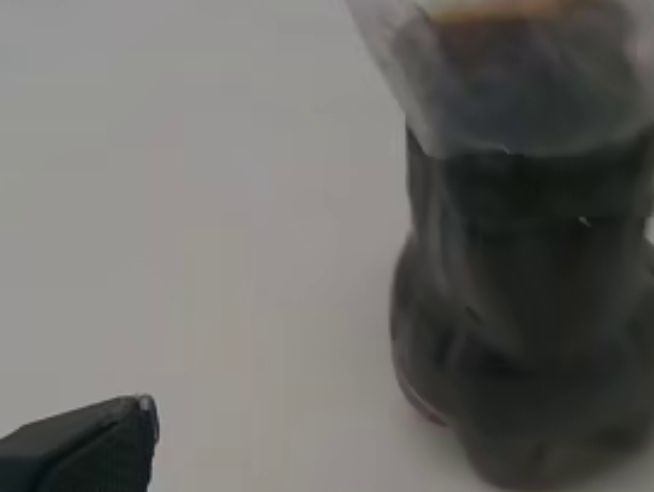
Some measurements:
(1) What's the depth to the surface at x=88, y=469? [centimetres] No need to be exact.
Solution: Approximately 8 centimetres.
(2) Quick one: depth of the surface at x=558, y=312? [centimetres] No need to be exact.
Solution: Approximately 15 centimetres.
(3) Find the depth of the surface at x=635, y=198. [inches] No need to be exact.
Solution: Approximately 6 inches.
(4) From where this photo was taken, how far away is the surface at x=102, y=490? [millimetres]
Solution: Approximately 84 millimetres.
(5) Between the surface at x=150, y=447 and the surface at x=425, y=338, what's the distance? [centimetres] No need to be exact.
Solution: Approximately 8 centimetres.
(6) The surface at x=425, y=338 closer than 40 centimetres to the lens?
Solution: Yes.
